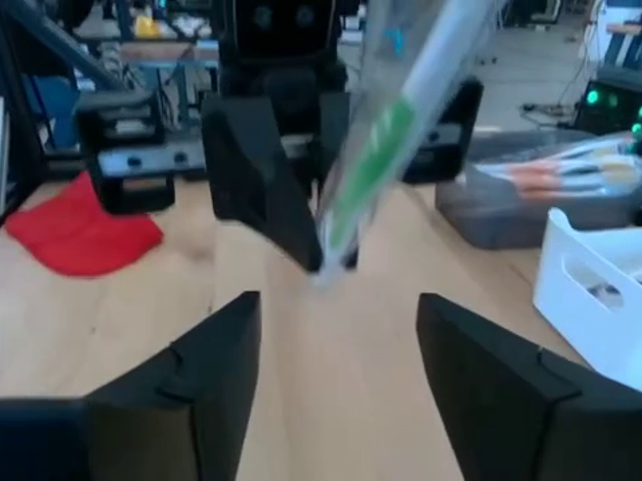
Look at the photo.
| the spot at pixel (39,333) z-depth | 32.0 cm |
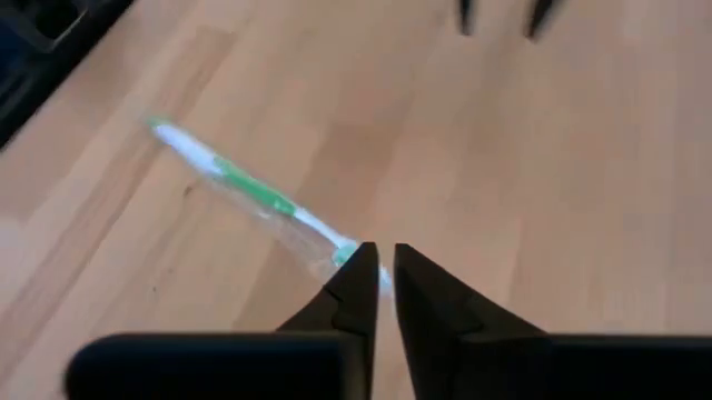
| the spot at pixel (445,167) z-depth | 24.2 cm |
